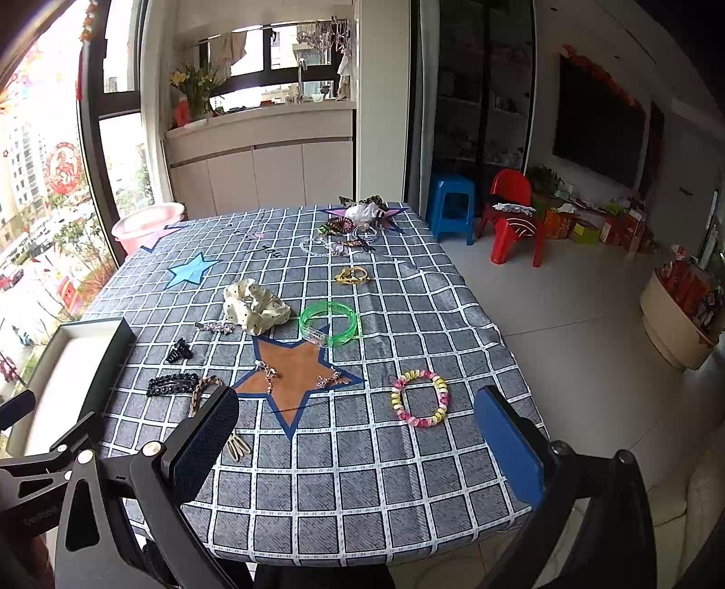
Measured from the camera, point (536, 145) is 177.8 centimeters away.
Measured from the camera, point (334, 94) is 160.5 centimeters away.
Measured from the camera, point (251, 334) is 36.5 centimeters away.
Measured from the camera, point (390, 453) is 24.4 centimeters away.
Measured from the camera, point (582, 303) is 133.5 centimeters away.
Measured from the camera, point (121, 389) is 27.4 centimeters away.
